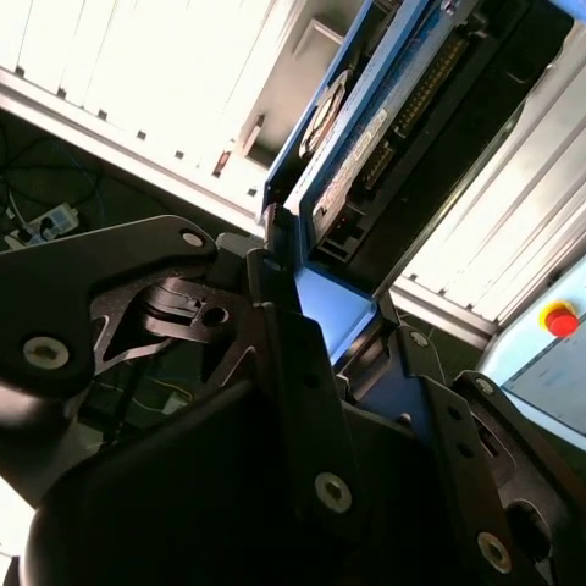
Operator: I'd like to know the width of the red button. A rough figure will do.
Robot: 31 millimetres
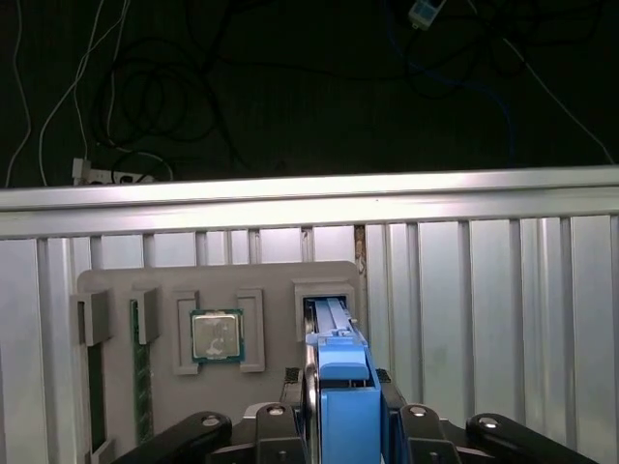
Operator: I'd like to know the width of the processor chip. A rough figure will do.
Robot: 35 millimetres
